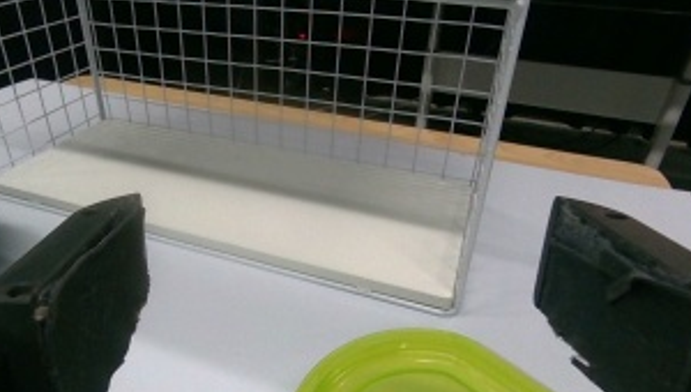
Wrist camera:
Depth estimate for the spot at pixel (x=434, y=148), please. A rough figure will do. Spell it out.
fifty-four centimetres
Work out how far the spot at pixel (x=33, y=157) is from the camera's viewpoint. A rough figure will do. Spell it out.
forty-four centimetres
Tell me how far it is between the spot at pixel (x=623, y=330) and the spot at pixel (x=97, y=349). A rough figure will do. Spell it out.
eight centimetres
What is the depth value of the spot at pixel (x=623, y=330)? A rough figure will do. Spell it out.
eight centimetres
